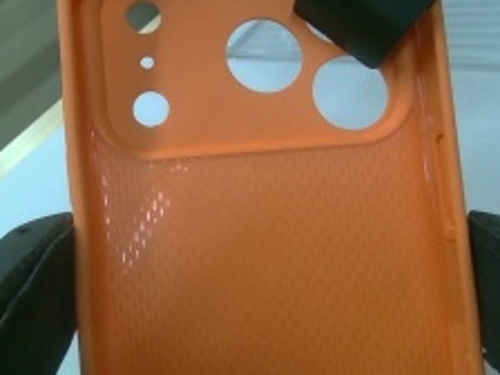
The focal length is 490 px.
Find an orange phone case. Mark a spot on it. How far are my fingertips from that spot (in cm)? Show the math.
Where the fingertips would meet: at (263, 242), depth ≈ 11.4 cm
Orange phone case: at (282, 347), depth ≈ 8.8 cm
Ahead = object depth - fingertip depth = 8.8 - 11.4 = -2.6 cm
Right of the fingertips ≈ 0.1 cm
Down from the fingertips ≈ 1.7 cm
Straight-line distance = sqrt(ahead^2 + right^2 + down^2) = sqrt((-2.6)^2 + 0.1^2 + 1.7^2) = 3.1 cm
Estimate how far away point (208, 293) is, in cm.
8.9
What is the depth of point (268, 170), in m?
0.093
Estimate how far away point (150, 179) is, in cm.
9.1
